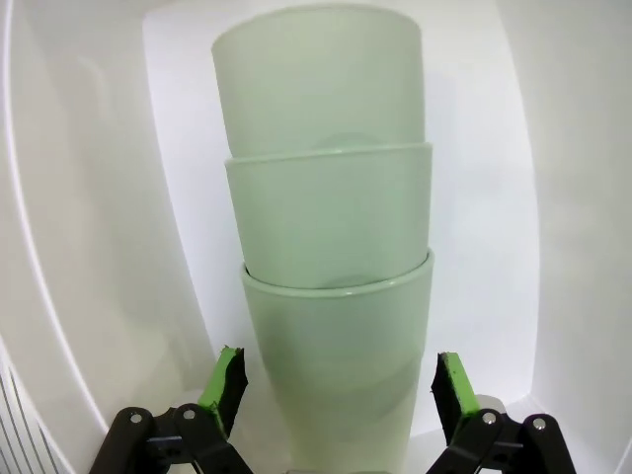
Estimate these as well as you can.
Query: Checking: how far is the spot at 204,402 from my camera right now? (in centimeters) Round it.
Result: about 10 cm
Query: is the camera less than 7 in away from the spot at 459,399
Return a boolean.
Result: true
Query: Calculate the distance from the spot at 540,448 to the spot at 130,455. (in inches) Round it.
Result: about 4 in
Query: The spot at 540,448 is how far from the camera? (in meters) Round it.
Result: about 0.07 m
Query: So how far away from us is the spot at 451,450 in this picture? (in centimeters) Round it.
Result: about 8 cm
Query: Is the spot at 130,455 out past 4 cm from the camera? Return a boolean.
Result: true
